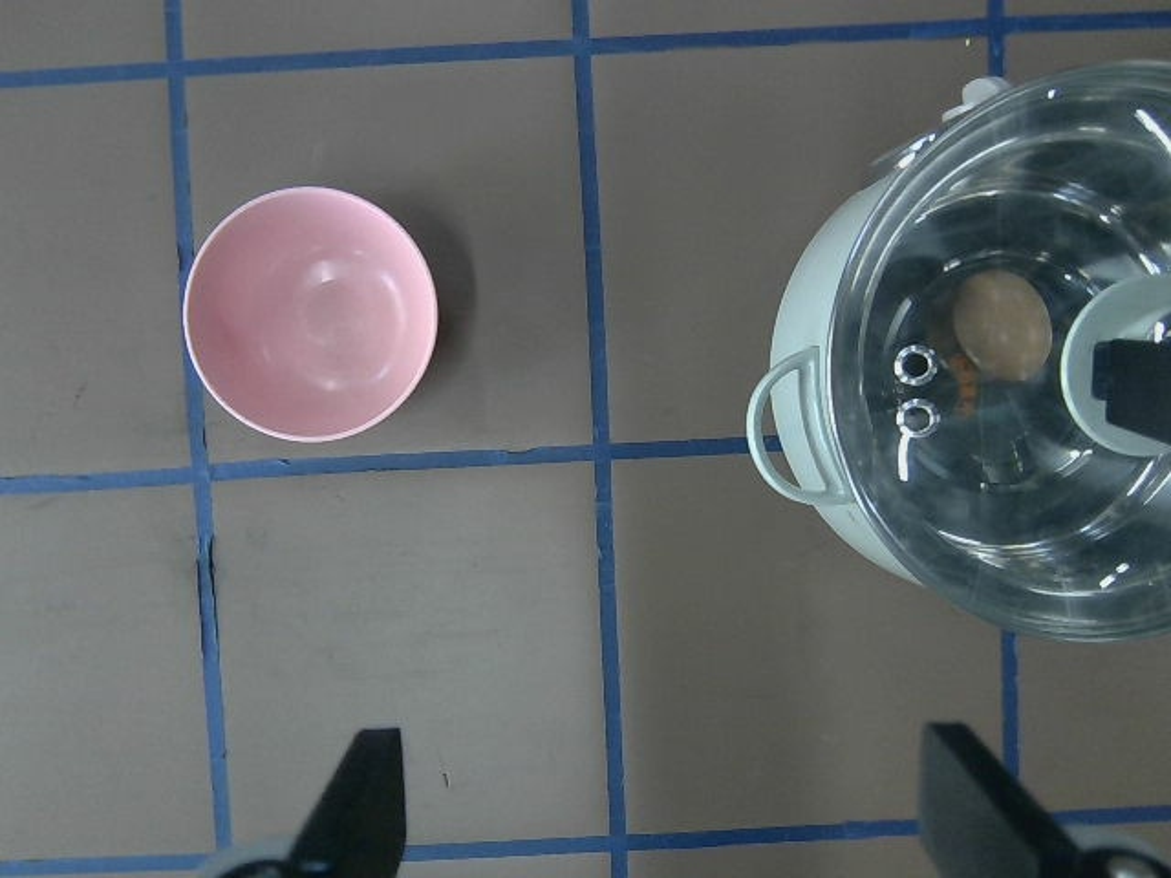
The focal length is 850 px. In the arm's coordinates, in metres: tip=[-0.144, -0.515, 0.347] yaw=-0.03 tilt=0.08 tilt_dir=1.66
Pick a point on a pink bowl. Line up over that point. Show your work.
Pink bowl: pixel (311, 315)
Spot straight below the gripper: (617, 522)
Error right in the picture ≈ -0.179 m
Error up in the picture ≈ 0.124 m
Picture right, in the arm's axes = (cos(yaw), sin(yaw)) = (cos(-0.03), sin(-0.03)) = (1.000, -0.030)
Picture up, in the arm's axes = (-sin(yaw), cos(yaw)) = (0.030, 1.000)
Move = error right * picture right + error up * picture up = -0.179 * (1.000, -0.030) + 0.124 * (0.030, 1.000) = (-0.175, 0.129) m
Target = tip + move = (-0.144, -0.515) + (-0.175, 0.129) = (-0.319, -0.386) m
Distance to move = sqrt((-0.175)^2 + 0.129^2) = 0.217 m
Lined up to begin with (within 0.02 m)? 0.217 >= 0.02, so no
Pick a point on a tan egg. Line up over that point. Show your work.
Tan egg: pixel (1001, 324)
Spot straight below the gripper: (617, 522)
Error right in the picture ≈ 0.192 m
Error up in the picture ≈ 0.108 m
Picture right, in the arm's axes = (cos(yaw), sin(yaw)) = (cos(-0.03), sin(-0.03)) = (1.000, -0.030)
Picture up, in the arm's axes = (-sin(yaw), cos(yaw)) = (0.030, 1.000)
Move = error right * picture right + error up * picture up = 0.192 * (1.000, -0.030) + 0.108 * (0.030, 1.000) = (0.195, 0.102) m
Target = tip + move = (-0.144, -0.515) + (0.195, 0.102) = (0.051, -0.413) m
Distance to move = sqrt(0.195^2 + 0.102^2) = 0.220 m
Lined up to begin with (within 0.02 m)? 0.220 >= 0.02, so no
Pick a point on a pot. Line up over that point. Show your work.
Pot: pixel (970, 361)
Spot straight below the gripper: (617, 522)
Error right in the picture ≈ 0.181 m
Error up in the picture ≈ 0.089 m
Picture right, in the arm's axes = (cos(yaw), sin(yaw)) = (cos(-0.03), sin(-0.03)) = (1.000, -0.030)
Picture up, in the arm's axes = (-sin(yaw), cos(yaw)) = (0.030, 1.000)
Move = error right * picture right + error up * picture up = 0.181 * (1.000, -0.030) + 0.089 * (0.030, 1.000) = (0.184, 0.084) m
Target = tip + move = (-0.144, -0.515) + (0.184, 0.084) = (0.040, -0.431) m
Distance to move = sqrt(0.184^2 + 0.084^2) = 0.202 m
Lined up to begin with (within 0.02 m)? 0.202 >= 0.02, so no
